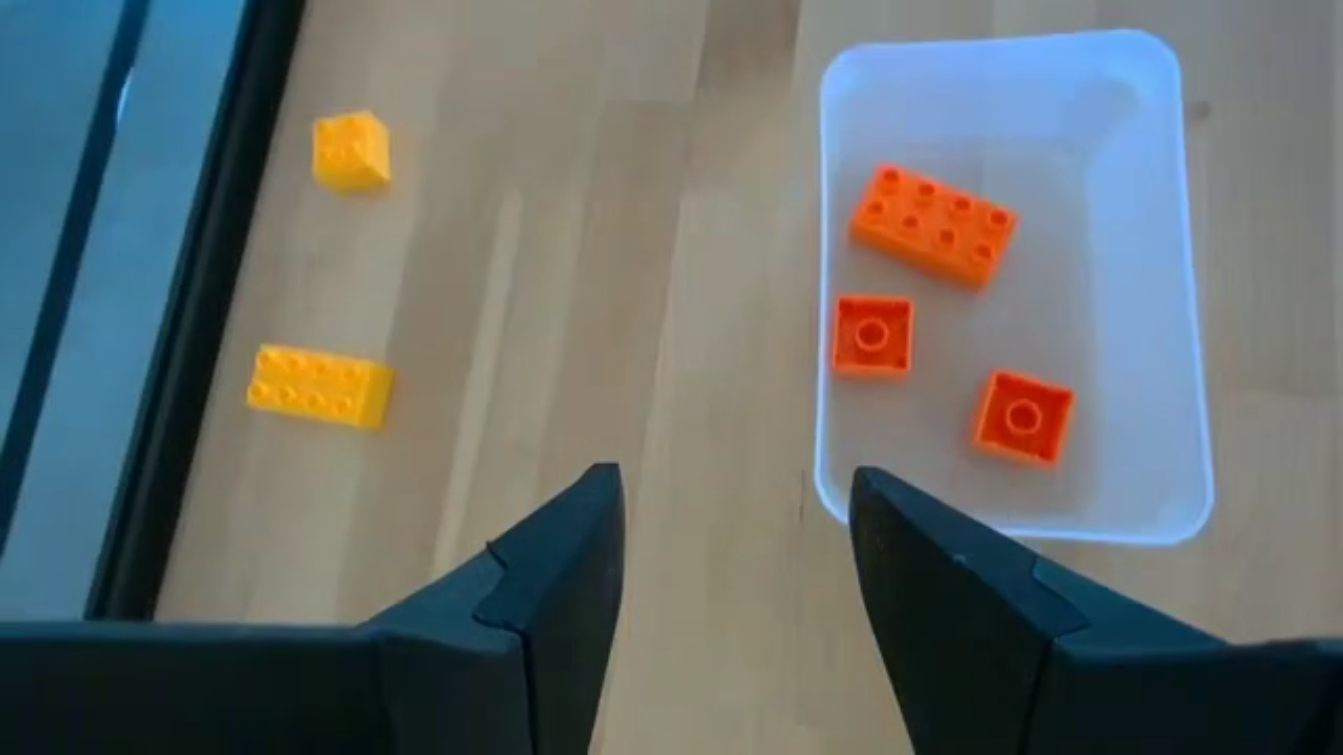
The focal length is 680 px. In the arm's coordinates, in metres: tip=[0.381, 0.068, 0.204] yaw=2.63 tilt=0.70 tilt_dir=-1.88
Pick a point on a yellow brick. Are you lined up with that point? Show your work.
Yellow brick: pixel (309, 384)
Spot straight below the gripper: (778, 576)
Gap right in the picture ≈ -0.222 m
Gap up in the picture ≈ 0.091 m
Picture right, in the arm's axes = (cos(yaw), sin(yaw)) = (cos(2.63), sin(2.63)) = (-0.872, 0.490)
Picture up, in the arm's axes = (-sin(yaw), cos(yaw)) = (-0.490, -0.872)
Move = gap right × picture right + gap up × picture up = -0.222 × (-0.872, 0.490) + 0.091 × (-0.490, -0.872) = (0.149, -0.188) m
Target = tip + move = (0.381, 0.068) + (0.149, -0.188) = (0.530, -0.120) m
Distance to move = √(0.149² + (-0.188)²) = 0.240 m
Lined up (within 0.02 m)? 0.240 ≥ 0.02, so no
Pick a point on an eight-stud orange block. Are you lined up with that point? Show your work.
Eight-stud orange block: pixel (920, 221)
Spot straight below the gripper: (778, 576)
Gap right in the picture ≈ 0.070 m
Gap up in the picture ≈ 0.146 m
Picture right, in the arm's axes = (cos(yaw), sin(yaw)) = (cos(2.63), sin(2.63)) = (-0.872, 0.490)
Picture up, in the arm's axes = (-sin(yaw), cos(yaw)) = (-0.490, -0.872)
Move = gap right × picture right + gap up × picture up = 0.070 × (-0.872, 0.490) + 0.146 × (-0.490, -0.872) = (-0.133, -0.093) m
Target = tip + move = (0.381, 0.068) + (-0.133, -0.093) = (0.248, -0.025) m
Distance to move = √((-0.133)² + (-0.093)²) = 0.162 m
Lined up (within 0.02 m)? 0.162 ≥ 0.02, so no
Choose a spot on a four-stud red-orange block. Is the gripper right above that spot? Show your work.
Four-stud red-orange block: pixel (873, 317)
Spot straight below the gripper: (778, 576)
Gap right in the picture ≈ 0.048 m
Gap up in the picture ≈ 0.107 m
Picture right, in the arm's axes = (cos(yaw), sin(yaw)) = (cos(2.63), sin(2.63)) = (-0.872, 0.490)
Picture up, in the arm's axes = (-sin(yaw), cos(yaw)) = (-0.490, -0.872)
Move = gap right × picture right + gap up × picture up = 0.048 × (-0.872, 0.490) + 0.107 × (-0.490, -0.872) = (-0.094, -0.070) m
Target = tip + move = (0.381, 0.068) + (-0.094, -0.070) = (0.287, -0.002) m
Distance to move = √((-0.094)² + (-0.070)²) = 0.117 m
Lined up (within 0.02 m)? 0.117 ≥ 0.02, so no
